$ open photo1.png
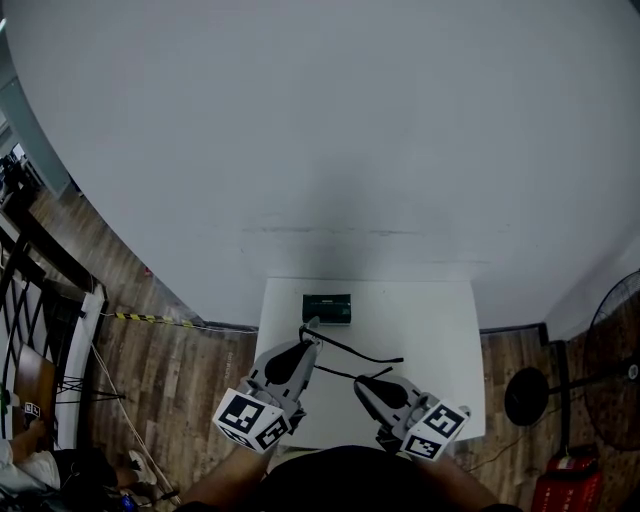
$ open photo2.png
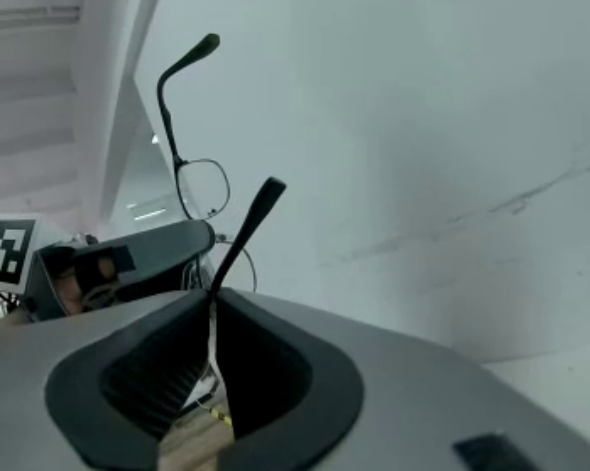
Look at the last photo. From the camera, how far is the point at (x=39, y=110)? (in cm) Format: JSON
{"value_cm": 199.2}

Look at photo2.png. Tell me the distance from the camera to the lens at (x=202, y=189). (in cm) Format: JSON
{"value_cm": 88.3}

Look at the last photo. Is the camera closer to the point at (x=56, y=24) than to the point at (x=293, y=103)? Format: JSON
{"value": false}

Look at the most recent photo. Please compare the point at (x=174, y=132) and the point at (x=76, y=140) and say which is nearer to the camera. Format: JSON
{"value": "point at (x=174, y=132)"}

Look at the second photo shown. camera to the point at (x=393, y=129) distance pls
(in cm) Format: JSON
{"value_cm": 41.9}

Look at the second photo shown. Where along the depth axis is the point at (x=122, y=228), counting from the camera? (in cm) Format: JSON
{"value_cm": 404.4}

